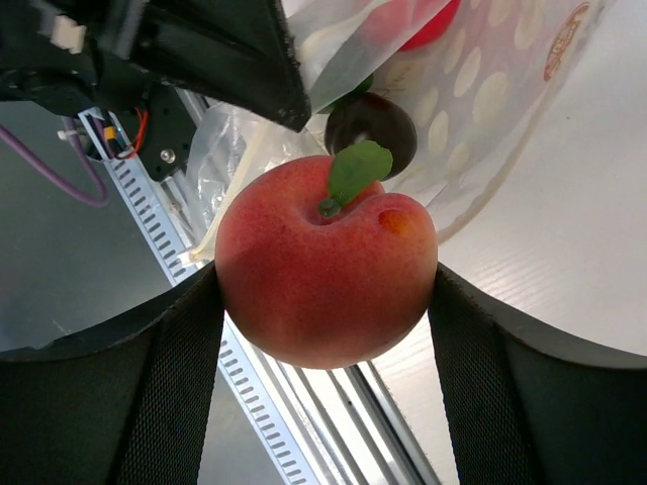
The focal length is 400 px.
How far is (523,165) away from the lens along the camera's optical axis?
308 millimetres

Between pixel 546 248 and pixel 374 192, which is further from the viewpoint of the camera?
pixel 546 248

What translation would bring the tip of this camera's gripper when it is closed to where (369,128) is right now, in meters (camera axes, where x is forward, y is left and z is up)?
(0.123, -0.030, 0.090)

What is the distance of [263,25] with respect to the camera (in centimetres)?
16.0

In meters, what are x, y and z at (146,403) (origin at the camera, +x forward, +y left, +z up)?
(0.091, 0.043, -0.040)

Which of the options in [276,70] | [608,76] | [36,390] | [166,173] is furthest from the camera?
[166,173]

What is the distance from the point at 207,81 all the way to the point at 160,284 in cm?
30.8

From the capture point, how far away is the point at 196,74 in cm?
16.4

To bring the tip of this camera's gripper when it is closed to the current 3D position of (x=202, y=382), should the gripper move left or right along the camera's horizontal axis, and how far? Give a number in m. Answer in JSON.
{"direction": "left", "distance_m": 0.039}

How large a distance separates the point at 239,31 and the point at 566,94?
255 millimetres

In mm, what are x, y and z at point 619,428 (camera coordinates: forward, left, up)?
(61, -47, -32)

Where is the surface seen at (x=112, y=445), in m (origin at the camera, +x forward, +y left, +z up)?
(0.083, 0.047, -0.046)

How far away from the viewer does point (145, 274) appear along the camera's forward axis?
1.401 feet

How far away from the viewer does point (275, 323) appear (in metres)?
0.122

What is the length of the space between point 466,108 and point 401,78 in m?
0.057

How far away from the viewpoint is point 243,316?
0.424ft

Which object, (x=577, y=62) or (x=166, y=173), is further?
(x=166, y=173)

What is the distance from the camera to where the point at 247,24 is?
0.521ft

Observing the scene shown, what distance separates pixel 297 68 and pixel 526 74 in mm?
206

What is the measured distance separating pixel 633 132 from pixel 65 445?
364mm

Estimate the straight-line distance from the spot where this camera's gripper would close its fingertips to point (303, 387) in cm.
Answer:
28.3

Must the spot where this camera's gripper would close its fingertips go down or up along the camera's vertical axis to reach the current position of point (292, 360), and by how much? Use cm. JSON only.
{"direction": "down", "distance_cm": 2.5}

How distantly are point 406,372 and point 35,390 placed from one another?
33.9cm

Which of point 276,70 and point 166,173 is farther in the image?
point 166,173

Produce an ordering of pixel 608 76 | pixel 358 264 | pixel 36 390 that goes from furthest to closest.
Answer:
pixel 608 76
pixel 358 264
pixel 36 390

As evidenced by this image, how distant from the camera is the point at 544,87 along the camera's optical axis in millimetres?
293

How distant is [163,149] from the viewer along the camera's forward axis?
381 mm
